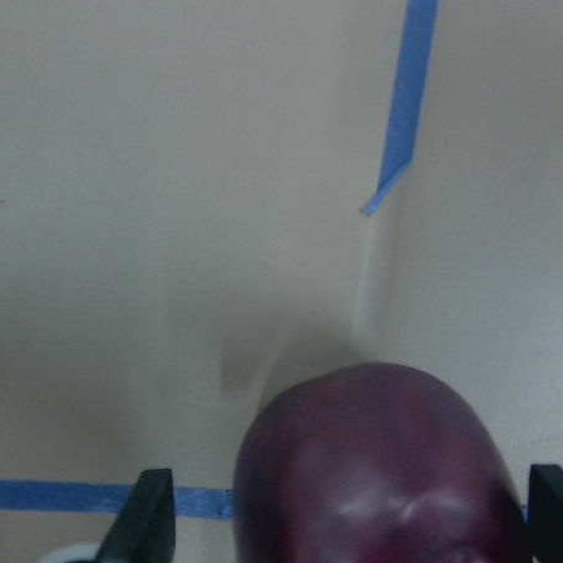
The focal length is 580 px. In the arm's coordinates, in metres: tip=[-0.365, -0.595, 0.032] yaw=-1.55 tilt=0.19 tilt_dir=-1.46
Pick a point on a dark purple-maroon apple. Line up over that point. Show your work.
Dark purple-maroon apple: pixel (380, 470)
Spot straight below the gripper: (346, 479)
Offset right in the picture: about 0.002 m
Offset up in the picture: about 0.011 m
Picture right, in the arm's axes = (cos(yaw), sin(yaw)) = (cos(-1.55), sin(-1.55)) = (0.021, -1.000)
Picture up, in the arm's axes = (-sin(yaw), cos(yaw)) = (1.000, 0.021)
Move = offset right * picture right + offset up * picture up = 0.002 * (0.021, -1.000) + 0.011 * (1.000, 0.021) = (0.011, -0.002) m
Goal = tip + move = (-0.365, -0.595) + (0.011, -0.002) = (-0.354, -0.597) m
Length of the move = sqrt(0.011^2 + (-0.002)^2) = 0.011 m
Already lined up (within 0.02 m)? 0.011 < 0.02, so yes
